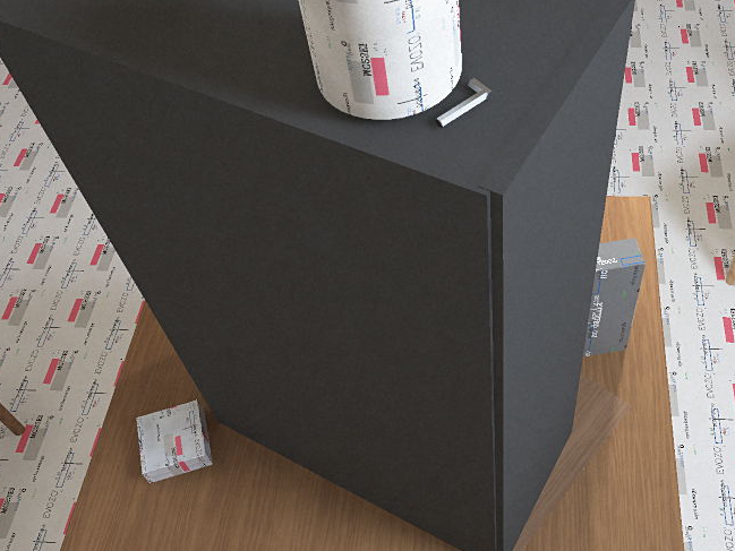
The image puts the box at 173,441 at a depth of 102.0 centimetres.
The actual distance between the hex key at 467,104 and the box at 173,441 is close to 69.2 centimetres.
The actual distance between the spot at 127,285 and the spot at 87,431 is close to 44.2 centimetres.
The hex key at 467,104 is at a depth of 46.1 centimetres.
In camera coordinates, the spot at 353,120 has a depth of 47.3 centimetres.
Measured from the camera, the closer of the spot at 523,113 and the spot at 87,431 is the spot at 523,113.
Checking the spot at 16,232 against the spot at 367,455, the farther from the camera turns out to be the spot at 16,232.
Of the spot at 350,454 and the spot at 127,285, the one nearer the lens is the spot at 350,454.
